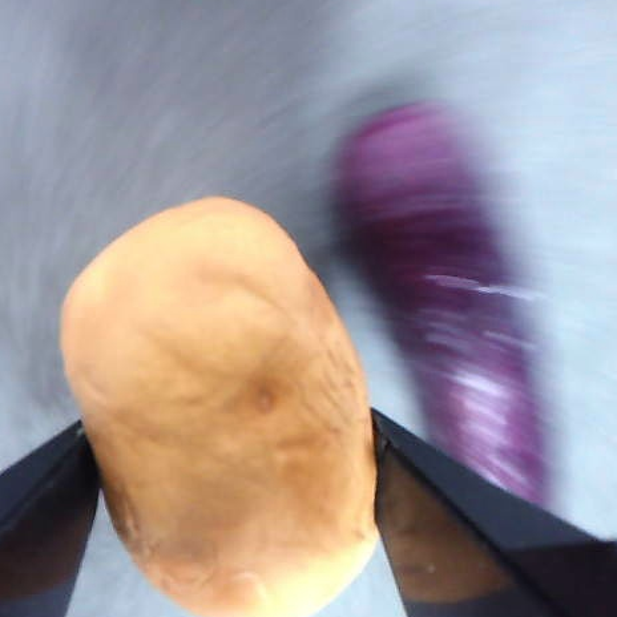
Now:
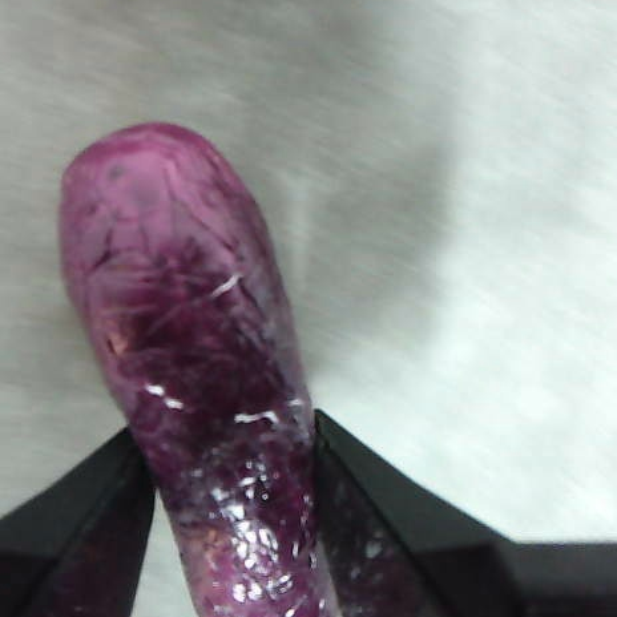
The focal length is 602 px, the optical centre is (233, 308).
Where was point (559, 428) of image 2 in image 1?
out of view
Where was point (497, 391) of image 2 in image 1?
[614, 351]
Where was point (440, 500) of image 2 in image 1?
on the gripper
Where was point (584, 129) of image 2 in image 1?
out of view
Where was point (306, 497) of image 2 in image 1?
moved
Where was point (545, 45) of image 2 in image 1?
out of view
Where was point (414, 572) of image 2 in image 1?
on the gripper
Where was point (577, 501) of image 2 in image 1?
out of view
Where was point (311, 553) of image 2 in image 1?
moved
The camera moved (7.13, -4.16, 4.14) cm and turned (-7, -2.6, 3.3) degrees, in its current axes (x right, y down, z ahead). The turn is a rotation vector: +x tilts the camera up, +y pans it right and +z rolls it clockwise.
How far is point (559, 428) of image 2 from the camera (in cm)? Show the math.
Match in image 1: out of view, so can't triangulate
Depth by eye ≈ 17.3 cm
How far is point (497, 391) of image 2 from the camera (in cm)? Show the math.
Match in image 1: (614, 351)
Lens distortion: small
With the camera's turn undone = (614, 351) rotated by (7, 2.6, -3.3) degrees = (654, 254)
Disparity in x = 654 - 497 = 157 px
Pixels from centre = 654 - 233 = 421 px
Depth = (focal length * move right - pixels from centre * move ahead) / disparity = (602 * 7.13 - 421 * 4.14) / 157 = (4292.26 - 1742.94) / 157 = 2549.32 / 157 = 16.2 cm
